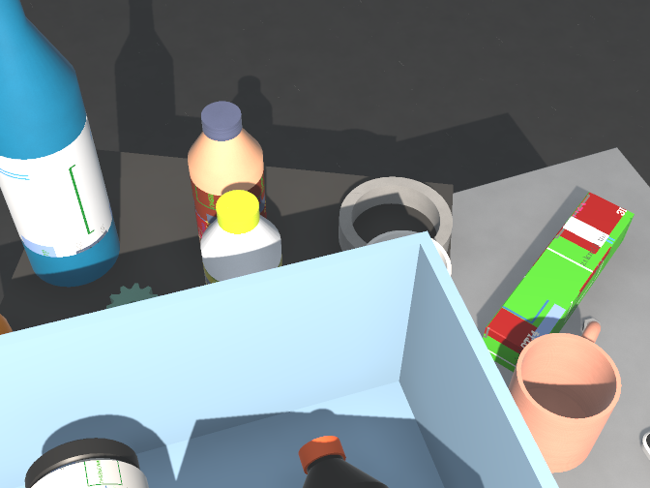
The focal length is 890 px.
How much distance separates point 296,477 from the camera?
63.3cm

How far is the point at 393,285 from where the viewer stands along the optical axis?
580 mm

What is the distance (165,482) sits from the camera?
62.9 cm

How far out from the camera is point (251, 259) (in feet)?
2.070

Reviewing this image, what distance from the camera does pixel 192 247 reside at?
76.8cm

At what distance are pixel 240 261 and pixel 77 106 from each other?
158 millimetres

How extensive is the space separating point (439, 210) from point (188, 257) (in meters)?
0.219

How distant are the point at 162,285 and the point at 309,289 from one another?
8.89 inches

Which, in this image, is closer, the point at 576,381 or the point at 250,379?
the point at 250,379

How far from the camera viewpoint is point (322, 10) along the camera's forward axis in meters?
2.072

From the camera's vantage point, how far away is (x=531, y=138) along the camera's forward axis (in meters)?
1.811

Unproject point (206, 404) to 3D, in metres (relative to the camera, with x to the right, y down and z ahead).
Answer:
(-0.083, 0.112, 0.620)

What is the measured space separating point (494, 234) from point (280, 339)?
0.274 m

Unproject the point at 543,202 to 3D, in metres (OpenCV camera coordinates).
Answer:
(0.197, -0.037, 0.807)

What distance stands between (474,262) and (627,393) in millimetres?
163

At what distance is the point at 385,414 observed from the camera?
2.183 feet

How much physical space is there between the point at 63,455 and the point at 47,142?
0.716 feet

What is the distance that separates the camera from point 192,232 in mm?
778

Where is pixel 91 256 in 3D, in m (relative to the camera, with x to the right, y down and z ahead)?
(-0.190, 0.010, 0.721)
